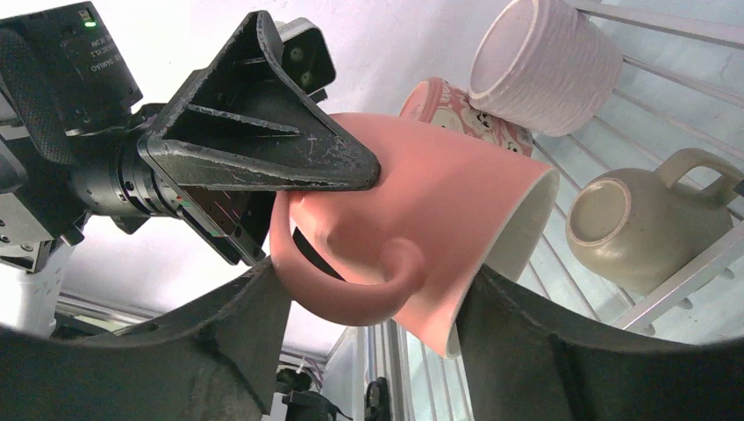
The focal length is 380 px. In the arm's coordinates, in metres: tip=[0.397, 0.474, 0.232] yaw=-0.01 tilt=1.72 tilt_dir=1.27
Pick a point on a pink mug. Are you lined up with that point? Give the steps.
Pink mug: at (450, 215)
Spot straight below the gripper: (371, 253)
Error right in the image ≈ 0.040 m
Error up in the image ≈ -0.021 m (as if seen from straight overhead; perspective puts the point's pixel above the landing spot)
Image right, in the arm's axes = (cos(yaw), sin(yaw)) = (cos(-0.01), sin(-0.01)) = (1.000, -0.010)
Image up, in the arm's axes = (-sin(yaw), cos(yaw)) = (0.010, 1.000)
Move = error right × image right + error up × image up = 0.040 × (1.000, -0.010) + (-0.021) × (0.010, 1.000) = (0.040, -0.021) m
Goal = tip + move = (0.397, 0.474) + (0.040, -0.021) = (0.437, 0.453) m
Distance to move = √(0.040² + (-0.021)²) = 0.045 m
Lined up (within 0.02 m)? 0.045 ≥ 0.02, so no
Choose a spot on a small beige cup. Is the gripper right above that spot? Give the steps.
Small beige cup: at (644, 223)
Spot straight below the gripper: (371, 253)
Error right in the image ≈ 0.055 m
Error up in the image ≈ 0.035 m
Image right, in the arm's axes = (cos(yaw), sin(yaw)) = (cos(-0.01), sin(-0.01)) = (1.000, -0.010)
Image up, in the arm's axes = (-sin(yaw), cos(yaw)) = (0.010, 1.000)
Move = error right × image right + error up × image up = 0.055 × (1.000, -0.010) + 0.035 × (0.010, 1.000) = (0.055, 0.034) m
Goal = tip + move = (0.397, 0.474) + (0.055, 0.034) = (0.452, 0.508) m
Distance to move = √(0.055² + 0.034²) = 0.065 m
Lined up (within 0.02 m)? 0.065 ≥ 0.02, so no
